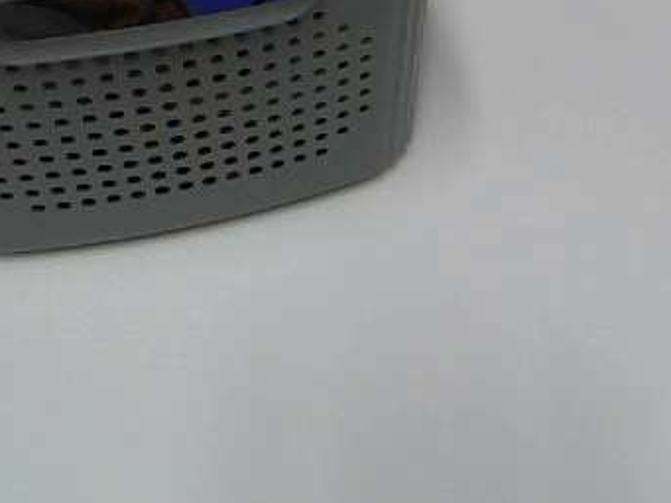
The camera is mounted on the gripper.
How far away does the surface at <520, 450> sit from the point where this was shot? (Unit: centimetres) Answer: 38.7 centimetres.
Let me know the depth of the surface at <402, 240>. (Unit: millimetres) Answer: 449 millimetres.
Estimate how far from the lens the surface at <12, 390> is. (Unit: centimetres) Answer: 41.0 centimetres.
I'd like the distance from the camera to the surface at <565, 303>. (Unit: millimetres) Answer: 426 millimetres.
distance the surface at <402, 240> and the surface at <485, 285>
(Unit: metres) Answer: 0.044 metres.
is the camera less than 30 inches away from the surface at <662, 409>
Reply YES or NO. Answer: YES.
